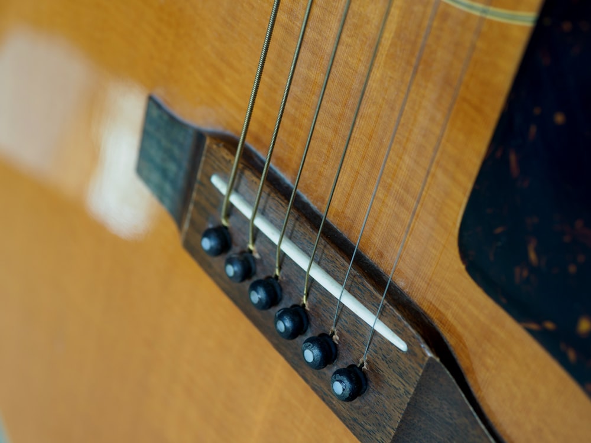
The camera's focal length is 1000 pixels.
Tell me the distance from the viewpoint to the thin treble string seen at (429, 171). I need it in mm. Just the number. 237
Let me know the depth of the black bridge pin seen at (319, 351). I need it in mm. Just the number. 260
